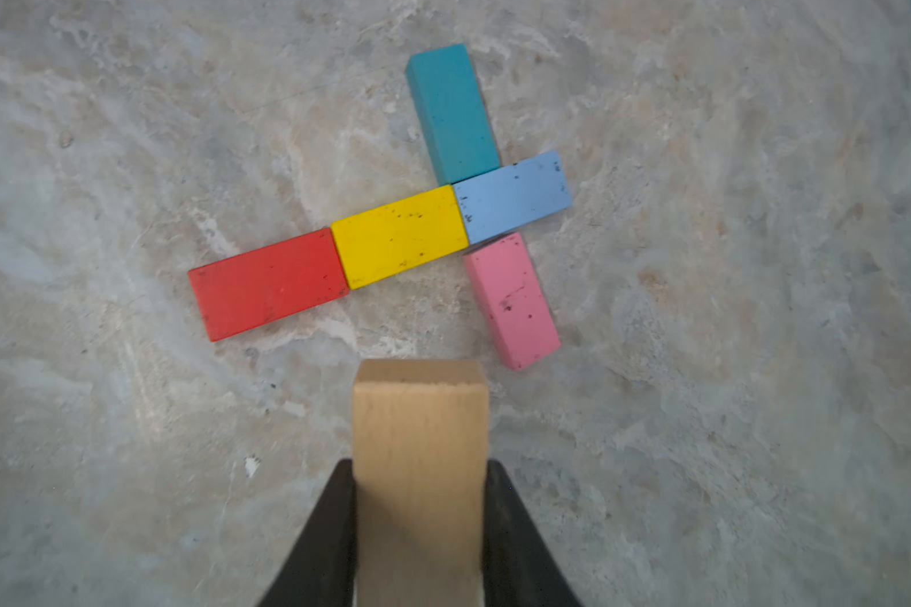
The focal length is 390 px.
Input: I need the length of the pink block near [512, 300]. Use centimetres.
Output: The physical length of the pink block near [512, 300] comes to roughly 6.0 centimetres.
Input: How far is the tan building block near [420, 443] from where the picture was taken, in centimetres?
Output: The tan building block near [420, 443] is at a depth of 8.2 centimetres.
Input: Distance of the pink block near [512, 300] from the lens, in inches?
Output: Measured from the camera, the pink block near [512, 300] is 7.6 inches away.
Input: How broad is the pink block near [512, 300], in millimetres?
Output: The pink block near [512, 300] measures 31 millimetres across.
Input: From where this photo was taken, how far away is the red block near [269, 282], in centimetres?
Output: From the lens, the red block near [269, 282] is about 16.6 centimetres away.
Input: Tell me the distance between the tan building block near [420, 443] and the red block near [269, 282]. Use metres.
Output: The segment joining the tan building block near [420, 443] and the red block near [269, 282] has a length of 0.111 metres.
